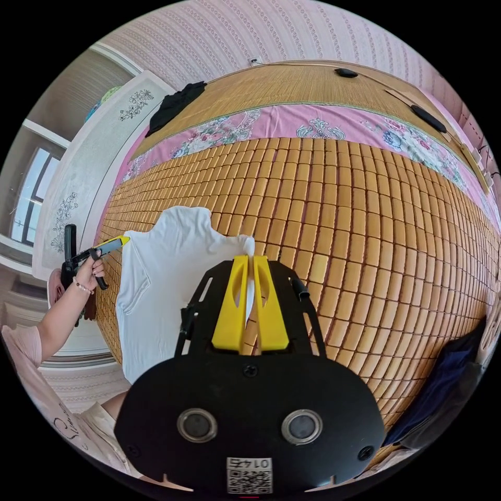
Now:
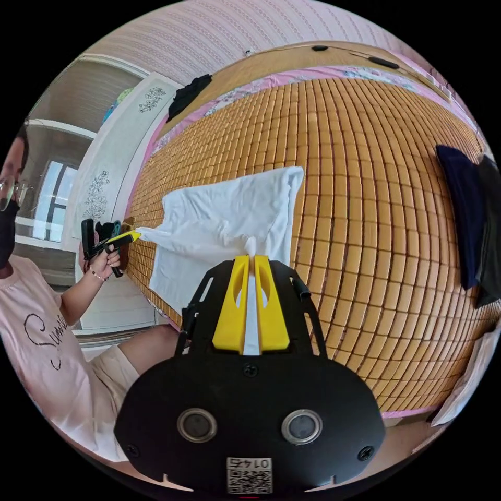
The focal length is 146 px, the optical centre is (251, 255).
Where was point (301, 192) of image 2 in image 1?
hidden
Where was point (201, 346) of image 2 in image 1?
on the gripper
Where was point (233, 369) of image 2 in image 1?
on the gripper
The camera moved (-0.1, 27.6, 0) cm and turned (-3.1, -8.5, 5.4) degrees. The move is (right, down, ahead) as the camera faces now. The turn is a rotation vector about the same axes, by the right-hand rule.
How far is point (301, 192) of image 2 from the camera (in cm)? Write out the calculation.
In image 1: hidden, so can't triangulate
Depth by eye ≈ 22.5 cm
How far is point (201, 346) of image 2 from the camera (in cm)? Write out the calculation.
In image 1: it moves with the camera, so can't triangulate
Depth by eye ≈ 5.5 cm
